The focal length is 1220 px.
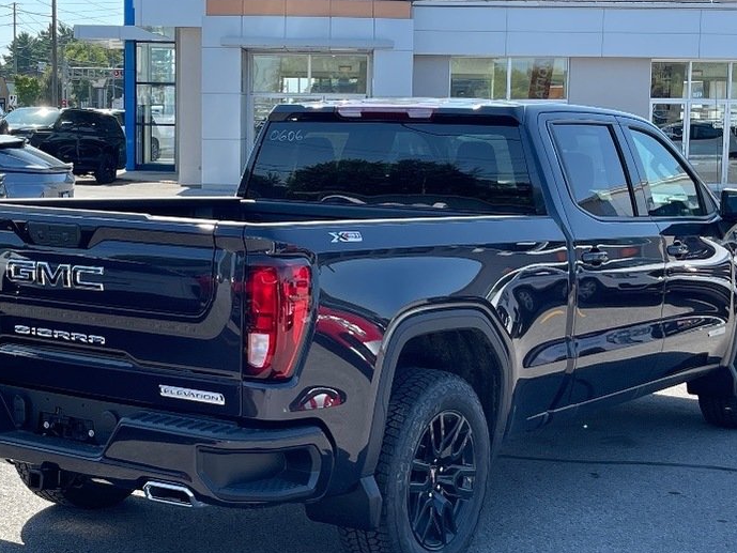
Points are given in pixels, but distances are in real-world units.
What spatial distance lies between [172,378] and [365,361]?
27.0 inches

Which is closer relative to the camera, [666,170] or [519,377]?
[519,377]

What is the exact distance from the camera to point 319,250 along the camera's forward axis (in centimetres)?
415

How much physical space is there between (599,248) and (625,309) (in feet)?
1.39

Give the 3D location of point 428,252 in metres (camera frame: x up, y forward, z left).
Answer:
(0.09, 4.72, -0.23)

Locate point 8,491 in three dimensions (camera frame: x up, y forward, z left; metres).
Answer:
(-1.06, 5.92, 1.77)

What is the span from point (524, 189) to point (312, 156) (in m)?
1.21

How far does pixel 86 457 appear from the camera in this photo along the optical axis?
167 inches

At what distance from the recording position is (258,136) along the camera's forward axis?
6603 mm

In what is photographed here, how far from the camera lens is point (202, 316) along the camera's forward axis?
13.4 feet

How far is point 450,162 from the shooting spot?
5.94 metres

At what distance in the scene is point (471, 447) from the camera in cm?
508

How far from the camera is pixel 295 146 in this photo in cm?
642

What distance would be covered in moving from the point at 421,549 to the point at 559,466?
82.2 inches

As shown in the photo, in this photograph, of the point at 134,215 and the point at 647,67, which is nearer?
the point at 134,215

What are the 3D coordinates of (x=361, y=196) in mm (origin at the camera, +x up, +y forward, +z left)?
(407, 6189, 39)

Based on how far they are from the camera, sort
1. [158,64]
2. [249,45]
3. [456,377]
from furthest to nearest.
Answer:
[158,64] → [249,45] → [456,377]

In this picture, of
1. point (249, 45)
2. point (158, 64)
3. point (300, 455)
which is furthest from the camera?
point (158, 64)

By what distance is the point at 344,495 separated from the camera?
4.43m

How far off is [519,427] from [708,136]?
26.7 m

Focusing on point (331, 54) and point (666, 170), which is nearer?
point (666, 170)

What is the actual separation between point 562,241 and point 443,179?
714 mm

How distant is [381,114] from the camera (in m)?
6.07
